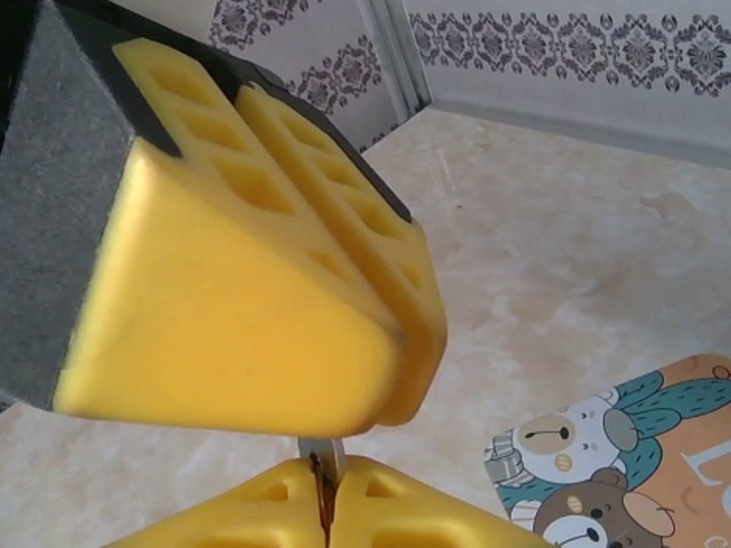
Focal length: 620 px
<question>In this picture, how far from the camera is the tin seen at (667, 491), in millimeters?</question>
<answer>271 mm.</answer>
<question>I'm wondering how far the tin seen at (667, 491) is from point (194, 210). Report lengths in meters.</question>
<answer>0.271 m.</answer>
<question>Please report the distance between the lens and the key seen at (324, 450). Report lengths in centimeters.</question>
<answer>8.8 cm.</answer>
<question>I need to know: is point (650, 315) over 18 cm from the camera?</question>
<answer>Yes.</answer>
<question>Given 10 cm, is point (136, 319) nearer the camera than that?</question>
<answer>Yes.</answer>
